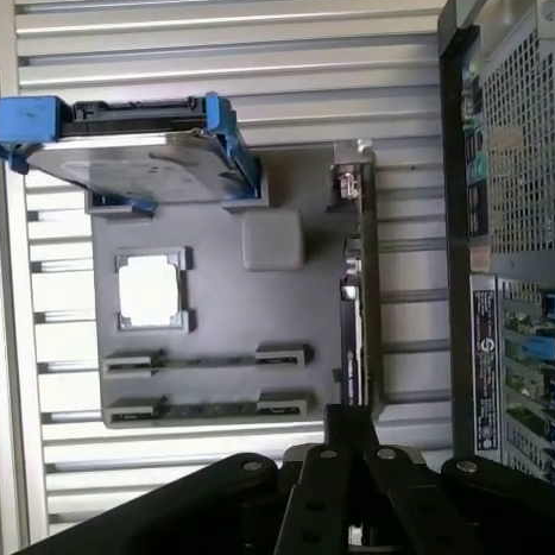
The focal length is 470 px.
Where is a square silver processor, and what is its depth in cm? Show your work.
Position in the image: (150, 278)
Edge pixels: (150, 254), (154, 327)
Span in pixels = √((154 - 150)² + (327 - 254)²) = 73 px
Actual span ≈ 5.3 cm
Depth = focal length · actual span / span in pixels = 470 · 5.3 / 73 = 34.1 cm
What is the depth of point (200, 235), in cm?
35.3
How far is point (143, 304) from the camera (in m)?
0.34
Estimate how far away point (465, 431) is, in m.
0.35
